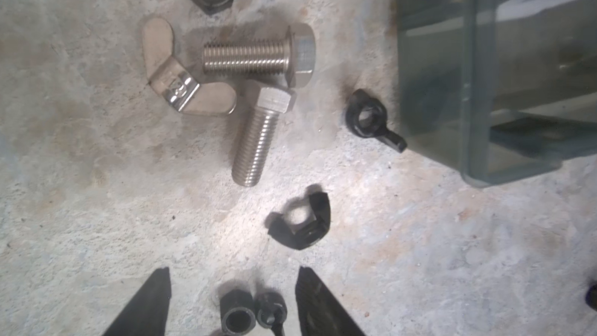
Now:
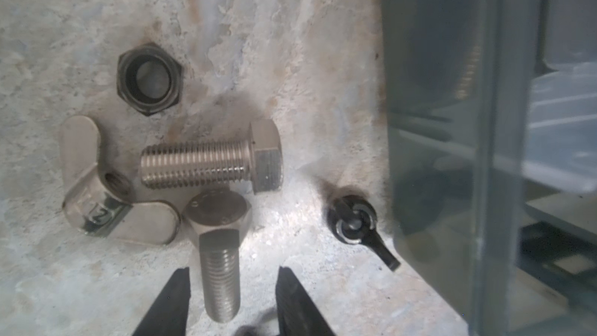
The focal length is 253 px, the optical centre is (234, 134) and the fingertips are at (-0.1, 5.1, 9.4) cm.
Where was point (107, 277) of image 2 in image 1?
[166, 158]
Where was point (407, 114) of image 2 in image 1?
[413, 13]
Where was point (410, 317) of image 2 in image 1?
[414, 215]
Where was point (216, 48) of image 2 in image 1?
out of view
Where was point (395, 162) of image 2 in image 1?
[402, 66]
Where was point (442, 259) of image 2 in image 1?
[440, 133]
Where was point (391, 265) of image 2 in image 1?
[398, 145]
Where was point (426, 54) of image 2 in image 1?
out of view
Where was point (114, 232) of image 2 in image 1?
[186, 107]
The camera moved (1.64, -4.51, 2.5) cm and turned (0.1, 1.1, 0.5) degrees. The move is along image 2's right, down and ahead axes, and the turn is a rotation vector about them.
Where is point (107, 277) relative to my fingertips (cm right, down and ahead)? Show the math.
Match in image 1: (166, 158)
Lens distortion: small
With the camera's turn undone = (166, 158) rotated by (-0.1, -1.1, -0.5) degrees = (161, 159)
Parallax in y = 159 − 277 = -118 px
Pixels from centre = 159 − 134 = 25 px
Depth = (focal length × move down − pixels from centre × move ahead) / parallax = (253 × (-4.51) − 25 × 2.5) / (-118) = (-1141.03 − 62.5) / (-118) = -1203.53 / (-118) = 10.2 cm
Right of the camera ≈ -5.1 cm
Down from the camera ≈ 5.4 cm
Offset = (right, down, depth) − fingertips = (-5.1, 5.4, 10.2) − (-0.1, 5.1, 9.4) = (-5.0, 0.3, 0.8) cm
Between the fingers? maybe
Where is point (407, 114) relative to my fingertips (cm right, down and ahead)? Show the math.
Match in image 1: (413, 13)
Lens distortion: small
With the camera's turn undone = (413, 13) rotated by (-0.1, -1.1, -0.5) degrees = (405, 14)
Parallax in y = 14 − 114 = -100 px
Pixels from centre = 14 − 134 = -120 px
Depth = (focal length × move down − pixels from centre × move ahead) / parallax = (253 × (-4.51) − (-120) × 2.5) / (-100) = (-1141.03 − (-300)) / (-100) = -841.03 / (-100) = 8.4 cm
Right of the camera = (x − centre x) × depth / focal length = (407 − 234) × 8.4 / 253 = 5.7 cm
Down from the camera = (y − centre y) × depth / focal length = (114 − 134) × 8.4 / 253 = -0.7 cm
Offset = (right, down, depth) − fingertips = (5.7, -0.7, 8.4) − (-0.1, 5.1, 9.4) = (5.8, -5.8, -1.0) cm
Between the fingers? no
